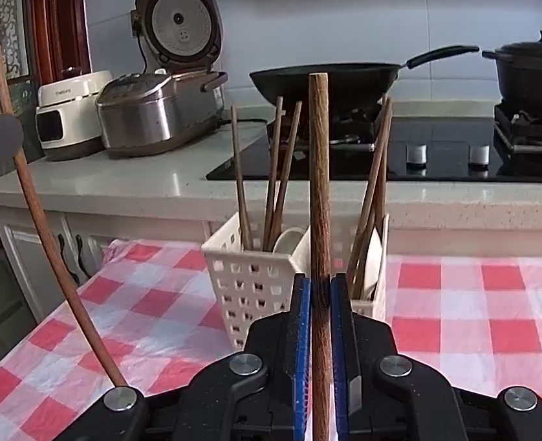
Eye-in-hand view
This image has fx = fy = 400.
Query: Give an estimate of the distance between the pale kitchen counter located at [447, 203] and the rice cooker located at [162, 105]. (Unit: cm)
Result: 65.0 cm.
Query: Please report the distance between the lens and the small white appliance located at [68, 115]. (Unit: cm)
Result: 95.5 cm.
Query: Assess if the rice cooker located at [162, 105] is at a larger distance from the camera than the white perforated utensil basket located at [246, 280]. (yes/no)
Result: Yes.
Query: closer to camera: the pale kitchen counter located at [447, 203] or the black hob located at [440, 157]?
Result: The pale kitchen counter.
